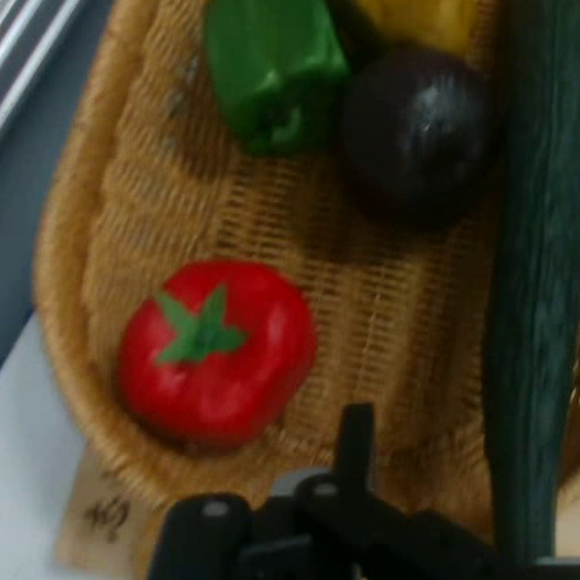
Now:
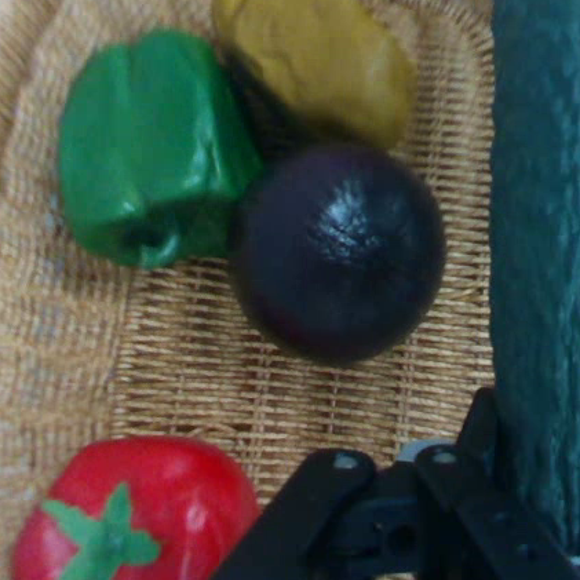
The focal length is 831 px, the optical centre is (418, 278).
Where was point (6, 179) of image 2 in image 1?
[143, 59]
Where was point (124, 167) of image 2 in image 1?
[243, 53]
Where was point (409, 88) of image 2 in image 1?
[471, 27]
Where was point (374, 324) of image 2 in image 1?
[430, 189]
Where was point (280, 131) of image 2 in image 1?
[361, 54]
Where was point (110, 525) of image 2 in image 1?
[208, 316]
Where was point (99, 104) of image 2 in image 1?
[226, 5]
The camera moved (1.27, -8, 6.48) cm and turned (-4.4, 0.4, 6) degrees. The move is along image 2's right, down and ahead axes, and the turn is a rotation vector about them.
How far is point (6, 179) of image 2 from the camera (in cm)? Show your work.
In image 1: (143, 59)
Lens distortion: small
With the camera's turn undone = (143, 59) rotated by (4.4, -0.4, -6) degrees = (105, 20)
Shift in y = 20 - 179 = -159 px
Pixels from centre = 20 - 278 = -258 px
Depth = (focal length * move down - pixels from centre * move ahead) / shift = (831 * (-8) - (-258) * 6.48) / (-159) = (-6648 - (-1671.84)) / (-159) = -4976.16 / (-159) = 31.3 cm
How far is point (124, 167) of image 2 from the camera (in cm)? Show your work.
In image 1: (243, 53)
Lens distortion: small
With the camera's turn undone = (243, 53) rotated by (4.4, -0.4, -6) degrees = (206, 3)
Shift in y = 3 - 167 = -164 px
Pixels from centre = 3 - 278 = -275 px
Depth = (focal length * move down - pixels from centre * move ahead) / shift = (831 * (-8) - (-275) * 6.48) / (-164) = (-6648 - (-1782)) / (-164) = -4866 / (-164) = 29.7 cm
